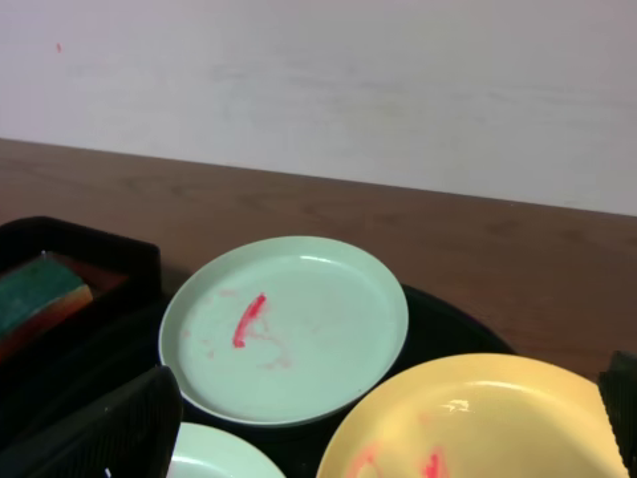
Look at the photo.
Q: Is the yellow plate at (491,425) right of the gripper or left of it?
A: right
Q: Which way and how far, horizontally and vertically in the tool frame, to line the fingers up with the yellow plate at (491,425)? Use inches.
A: right: 2.8; down: 6.1
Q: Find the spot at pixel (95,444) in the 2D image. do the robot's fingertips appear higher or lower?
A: higher
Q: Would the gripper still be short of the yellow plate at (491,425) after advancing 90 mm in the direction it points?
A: yes
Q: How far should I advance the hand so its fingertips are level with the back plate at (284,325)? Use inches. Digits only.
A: 8.3
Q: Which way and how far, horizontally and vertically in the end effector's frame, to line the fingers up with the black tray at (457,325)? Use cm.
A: right: 6.0; down: 13.5
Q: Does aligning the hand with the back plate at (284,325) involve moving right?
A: no
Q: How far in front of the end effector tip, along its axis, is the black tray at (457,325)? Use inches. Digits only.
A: 8.3
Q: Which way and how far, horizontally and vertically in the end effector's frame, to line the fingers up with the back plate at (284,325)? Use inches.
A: left: 3.1; down: 5.4
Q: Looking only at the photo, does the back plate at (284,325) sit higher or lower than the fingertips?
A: higher
